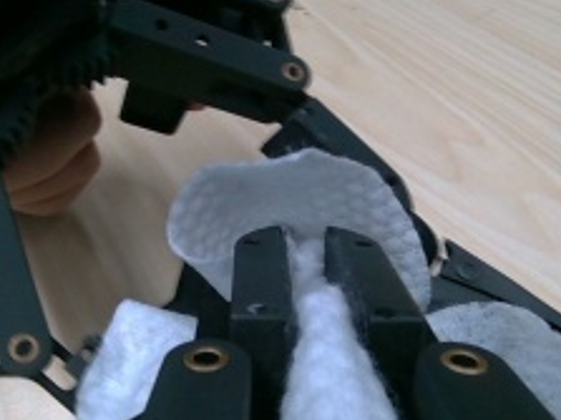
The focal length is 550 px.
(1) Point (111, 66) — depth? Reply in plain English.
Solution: Depth: 5.0 in.
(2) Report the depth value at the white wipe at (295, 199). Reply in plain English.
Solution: I'd say 4.3 in.
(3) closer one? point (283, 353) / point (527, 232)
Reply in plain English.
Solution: Point (283, 353), by the look of it.
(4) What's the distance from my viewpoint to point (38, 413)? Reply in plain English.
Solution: Roughly 6.3 in from the viewpoint.
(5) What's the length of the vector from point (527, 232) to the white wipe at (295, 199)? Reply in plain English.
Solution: Roughly 4.6 in.
